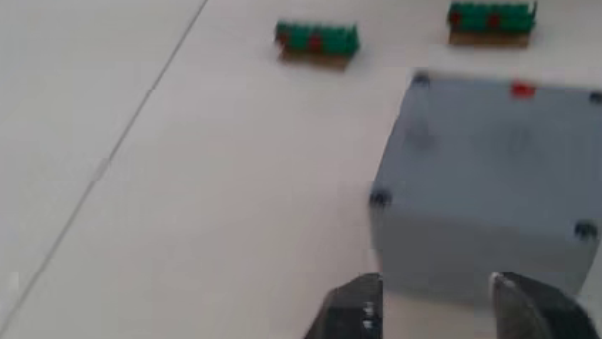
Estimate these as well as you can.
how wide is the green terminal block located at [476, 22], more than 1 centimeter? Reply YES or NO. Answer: YES.
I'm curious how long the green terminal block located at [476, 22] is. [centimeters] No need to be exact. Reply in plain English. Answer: Measured end to end, the green terminal block located at [476, 22] is approximately 4 centimeters.
